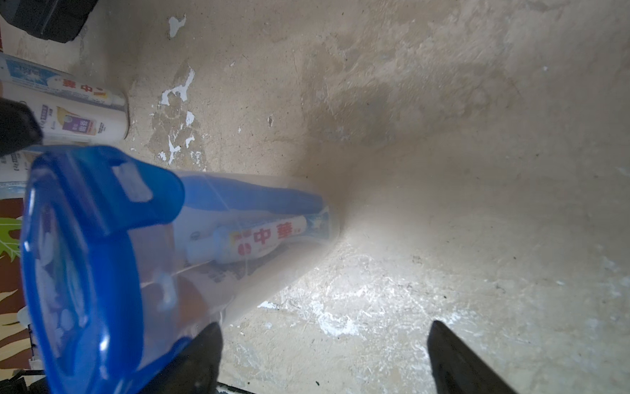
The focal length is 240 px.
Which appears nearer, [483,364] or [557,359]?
[483,364]

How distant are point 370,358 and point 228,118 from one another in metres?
0.239

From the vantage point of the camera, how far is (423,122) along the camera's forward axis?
16.1cm

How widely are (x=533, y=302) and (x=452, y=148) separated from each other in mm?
99

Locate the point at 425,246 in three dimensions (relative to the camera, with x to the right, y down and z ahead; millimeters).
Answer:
(78, 32, 165)

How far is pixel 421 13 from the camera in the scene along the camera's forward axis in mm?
158

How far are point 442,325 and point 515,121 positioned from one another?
0.122 metres

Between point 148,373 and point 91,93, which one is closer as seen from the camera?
point 148,373

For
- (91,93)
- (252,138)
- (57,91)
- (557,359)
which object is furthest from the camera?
(91,93)

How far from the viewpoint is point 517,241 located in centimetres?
14.1

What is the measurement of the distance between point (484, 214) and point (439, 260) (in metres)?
0.040

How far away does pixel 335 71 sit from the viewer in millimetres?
189

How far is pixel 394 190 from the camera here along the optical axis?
0.567ft

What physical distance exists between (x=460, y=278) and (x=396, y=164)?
0.083 meters

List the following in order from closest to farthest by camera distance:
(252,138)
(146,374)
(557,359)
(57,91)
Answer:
(146,374)
(557,359)
(252,138)
(57,91)

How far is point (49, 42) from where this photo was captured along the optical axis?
0.425 m

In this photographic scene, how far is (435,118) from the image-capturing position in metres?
0.158

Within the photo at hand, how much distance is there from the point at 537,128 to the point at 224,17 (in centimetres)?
27.1

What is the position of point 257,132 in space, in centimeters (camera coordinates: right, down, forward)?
(-5.3, -5.7, 22.8)

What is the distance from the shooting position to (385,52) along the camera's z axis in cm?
17.0

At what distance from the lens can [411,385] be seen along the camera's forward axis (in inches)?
6.91

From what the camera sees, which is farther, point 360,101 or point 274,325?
point 274,325

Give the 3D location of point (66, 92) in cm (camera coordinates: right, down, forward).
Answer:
(-27.1, -10.6, 27.2)
